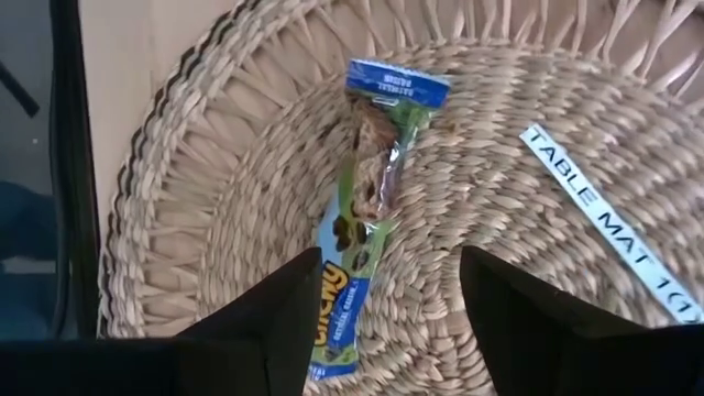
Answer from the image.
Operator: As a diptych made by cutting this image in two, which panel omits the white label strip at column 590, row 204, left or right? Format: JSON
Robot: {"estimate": "left"}
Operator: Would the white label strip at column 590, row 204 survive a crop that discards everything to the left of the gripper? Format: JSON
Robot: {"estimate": "yes"}
